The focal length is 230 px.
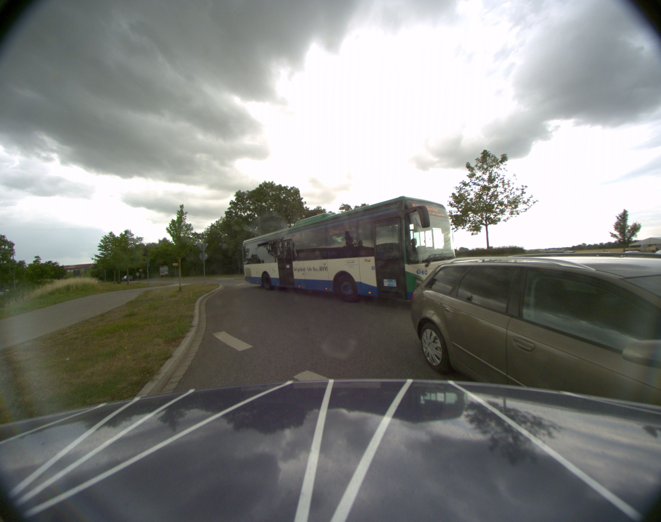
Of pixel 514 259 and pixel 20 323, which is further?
pixel 514 259

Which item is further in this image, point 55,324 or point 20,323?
point 20,323

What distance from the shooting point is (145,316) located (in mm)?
7521

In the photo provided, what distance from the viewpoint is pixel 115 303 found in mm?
11336

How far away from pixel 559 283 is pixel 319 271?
6.91 m

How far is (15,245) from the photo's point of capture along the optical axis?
21120 mm

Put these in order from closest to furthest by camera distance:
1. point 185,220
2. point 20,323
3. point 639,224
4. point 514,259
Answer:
point 20,323 → point 514,259 → point 185,220 → point 639,224

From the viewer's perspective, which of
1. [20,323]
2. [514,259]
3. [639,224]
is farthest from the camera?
[639,224]

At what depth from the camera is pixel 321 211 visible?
46.8m

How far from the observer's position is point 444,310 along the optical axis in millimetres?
2827

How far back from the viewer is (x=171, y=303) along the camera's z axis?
33.5 ft

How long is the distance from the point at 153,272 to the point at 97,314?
74093mm

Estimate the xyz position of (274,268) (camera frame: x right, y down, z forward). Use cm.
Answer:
(-280, 22, 1134)

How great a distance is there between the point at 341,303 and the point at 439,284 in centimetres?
492

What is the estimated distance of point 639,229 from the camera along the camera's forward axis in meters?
24.1

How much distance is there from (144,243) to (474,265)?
31.7m

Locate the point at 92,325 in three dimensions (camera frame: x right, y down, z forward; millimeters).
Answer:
(-7077, 1814, 6859)

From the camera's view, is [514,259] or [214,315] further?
[514,259]

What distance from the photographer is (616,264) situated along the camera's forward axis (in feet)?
36.3

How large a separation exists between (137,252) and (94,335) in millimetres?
25455

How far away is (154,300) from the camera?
37.5ft

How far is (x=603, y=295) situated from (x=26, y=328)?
12333mm

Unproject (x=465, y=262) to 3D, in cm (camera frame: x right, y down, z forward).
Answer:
(803, -6, 1392)
